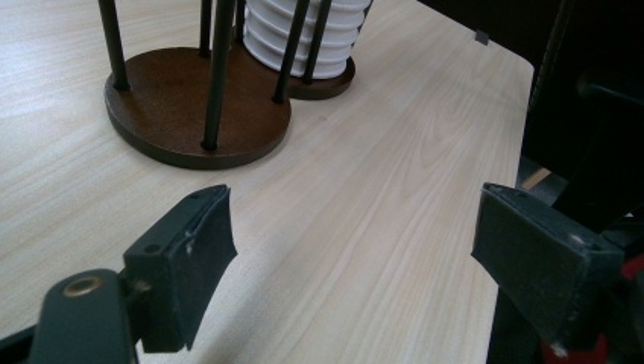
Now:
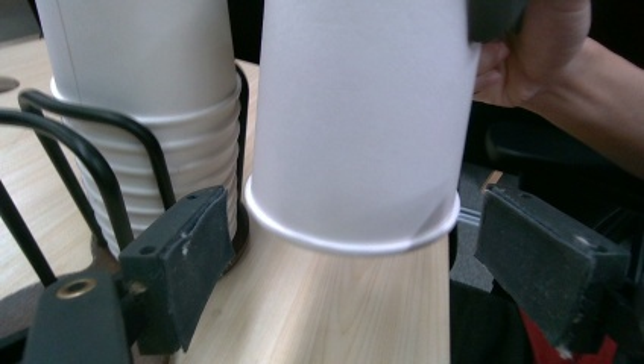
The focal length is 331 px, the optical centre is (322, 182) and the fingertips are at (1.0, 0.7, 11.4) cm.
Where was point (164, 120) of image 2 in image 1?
out of view
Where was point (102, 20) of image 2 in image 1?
out of view
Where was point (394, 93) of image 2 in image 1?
out of view
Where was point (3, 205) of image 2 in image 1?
out of view
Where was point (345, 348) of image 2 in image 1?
[424, 177]
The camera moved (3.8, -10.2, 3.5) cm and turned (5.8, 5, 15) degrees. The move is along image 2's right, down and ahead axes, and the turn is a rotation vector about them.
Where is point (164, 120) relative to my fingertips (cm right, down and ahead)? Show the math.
Match in image 1: out of view, so can't triangulate
Depth ≈ 14.7 cm
Right of the camera = (x - centre x) × depth / focal length = (164 - 322) × 14.7 / 331 = -7.0 cm
Down from the camera = (y - centre y) × depth / focal length = (120 - 182) × 14.7 / 331 = -2.8 cm
From the fingertips = (right, down, depth) - fingertips = (-7.0, -2.8, 14.7) - (1.0, 0.7, 11.4) = (-8.0, -3.5, 3.3) cm
If I closed now, would that point be between the fingertips? no
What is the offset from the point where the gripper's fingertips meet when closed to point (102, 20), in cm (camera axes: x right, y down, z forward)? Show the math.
Match in image 1: out of view, so can't triangulate
Depth ≈ 12.3 cm
Right of the camera = (x - centre x) × depth / focal length = (102 - 322) × 12.3 / 331 = -8.2 cm
Down from the camera = (y - centre y) × depth / focal length = (20 - 182) × 12.3 / 331 = -6.0 cm
From the fingertips = (right, down, depth) - fingertips = (-8.2, -6.0, 12.3) - (1.0, 0.7, 11.4) = (-9.2, -6.7, 0.9) cm
If I closed now, would that point be between the fingertips? no
